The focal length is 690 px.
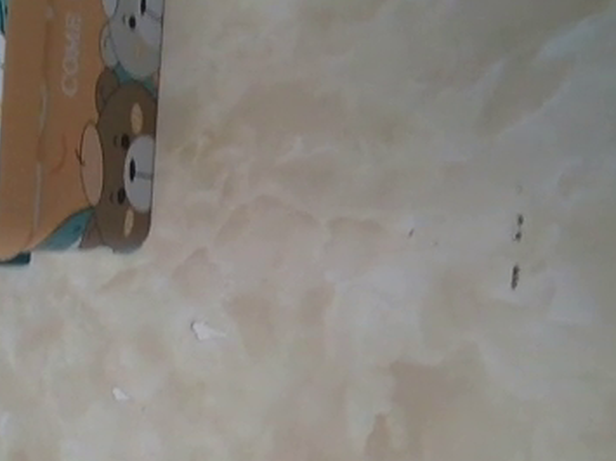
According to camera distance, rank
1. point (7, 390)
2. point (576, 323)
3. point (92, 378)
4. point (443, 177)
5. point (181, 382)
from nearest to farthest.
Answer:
point (576, 323), point (443, 177), point (181, 382), point (92, 378), point (7, 390)

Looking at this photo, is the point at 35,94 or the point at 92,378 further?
the point at 92,378

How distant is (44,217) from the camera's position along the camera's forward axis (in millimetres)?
220

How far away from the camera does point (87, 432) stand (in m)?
0.280

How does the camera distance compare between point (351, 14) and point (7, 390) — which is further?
point (7, 390)

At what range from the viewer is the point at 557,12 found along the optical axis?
7.61 inches

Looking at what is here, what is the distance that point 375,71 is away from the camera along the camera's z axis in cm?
22.0

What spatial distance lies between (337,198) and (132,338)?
10.6 centimetres

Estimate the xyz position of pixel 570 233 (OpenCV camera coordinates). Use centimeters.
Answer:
(7.1, 0.1, 18.9)

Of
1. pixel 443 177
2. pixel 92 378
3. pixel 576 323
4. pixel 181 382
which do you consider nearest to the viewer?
pixel 576 323

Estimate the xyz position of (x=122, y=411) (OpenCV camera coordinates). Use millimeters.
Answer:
(-75, 73, 270)

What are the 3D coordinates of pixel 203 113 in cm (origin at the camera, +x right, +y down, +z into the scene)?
(-3.9, -4.4, 25.5)

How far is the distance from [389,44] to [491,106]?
40mm

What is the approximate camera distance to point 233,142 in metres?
0.248

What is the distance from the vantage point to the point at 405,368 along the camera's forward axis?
0.693 ft

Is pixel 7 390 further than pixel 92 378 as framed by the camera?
Yes

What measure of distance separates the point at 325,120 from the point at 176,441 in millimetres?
132

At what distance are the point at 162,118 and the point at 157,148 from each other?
1.2cm

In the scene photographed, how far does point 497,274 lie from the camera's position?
0.651 feet

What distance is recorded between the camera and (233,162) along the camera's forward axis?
0.812ft

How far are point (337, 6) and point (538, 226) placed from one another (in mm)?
98

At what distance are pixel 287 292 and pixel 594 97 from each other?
0.111 metres

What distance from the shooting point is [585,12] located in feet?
0.623
